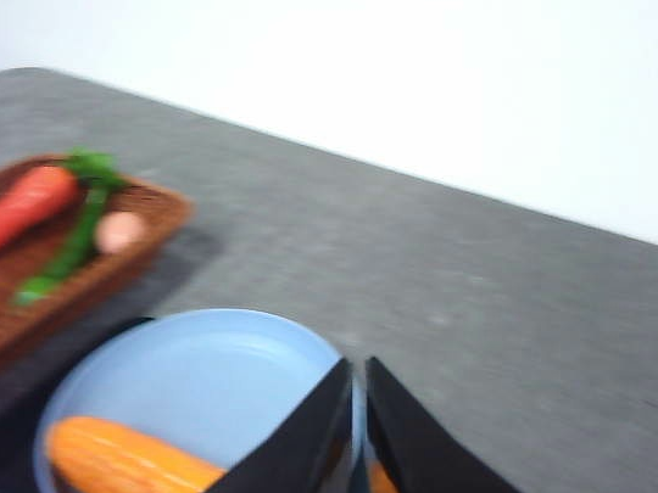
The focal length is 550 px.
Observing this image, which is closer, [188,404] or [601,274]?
[188,404]

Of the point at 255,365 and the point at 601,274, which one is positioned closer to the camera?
the point at 255,365

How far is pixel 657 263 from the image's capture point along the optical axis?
63.5 cm

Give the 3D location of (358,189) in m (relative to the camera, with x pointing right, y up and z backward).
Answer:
(0.040, 0.076, -0.727)

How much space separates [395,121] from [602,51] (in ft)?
0.867

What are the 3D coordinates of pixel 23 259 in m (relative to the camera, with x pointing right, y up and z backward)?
(-0.278, -0.012, -0.518)

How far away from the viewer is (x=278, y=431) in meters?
0.088

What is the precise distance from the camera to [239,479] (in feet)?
0.245

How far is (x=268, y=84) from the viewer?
31.93 inches

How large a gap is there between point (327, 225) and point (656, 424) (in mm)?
377

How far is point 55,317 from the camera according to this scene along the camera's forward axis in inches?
16.49

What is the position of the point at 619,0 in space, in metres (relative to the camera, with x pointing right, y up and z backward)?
(0.305, 0.259, -0.563)

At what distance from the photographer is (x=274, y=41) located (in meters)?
0.771

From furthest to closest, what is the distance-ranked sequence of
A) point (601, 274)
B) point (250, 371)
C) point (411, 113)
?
point (411, 113)
point (601, 274)
point (250, 371)

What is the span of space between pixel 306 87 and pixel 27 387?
1.739 ft

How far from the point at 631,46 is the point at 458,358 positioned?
39.3 centimetres

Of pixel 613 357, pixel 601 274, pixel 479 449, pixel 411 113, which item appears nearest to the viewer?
pixel 479 449

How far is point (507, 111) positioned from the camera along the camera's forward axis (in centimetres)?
67.3

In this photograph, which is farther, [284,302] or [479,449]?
[284,302]

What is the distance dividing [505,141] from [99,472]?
0.579 m

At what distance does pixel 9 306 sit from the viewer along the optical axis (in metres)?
0.464

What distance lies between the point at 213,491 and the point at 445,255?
21.98 inches

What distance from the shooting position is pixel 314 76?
769 millimetres
